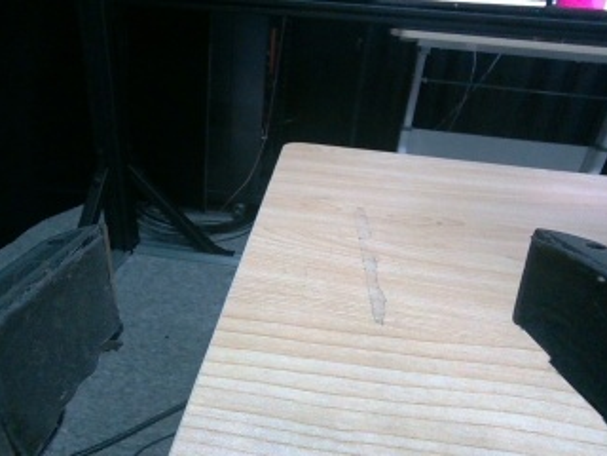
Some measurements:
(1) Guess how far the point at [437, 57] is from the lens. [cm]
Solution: Around 183.1 centimeters
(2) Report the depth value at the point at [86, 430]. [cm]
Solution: Around 72.7 centimeters
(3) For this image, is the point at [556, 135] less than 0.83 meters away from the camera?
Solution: No
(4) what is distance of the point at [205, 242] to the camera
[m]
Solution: Around 1.225 meters
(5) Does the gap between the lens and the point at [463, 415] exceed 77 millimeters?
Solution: Yes
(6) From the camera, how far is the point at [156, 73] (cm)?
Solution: Around 125.5 centimeters
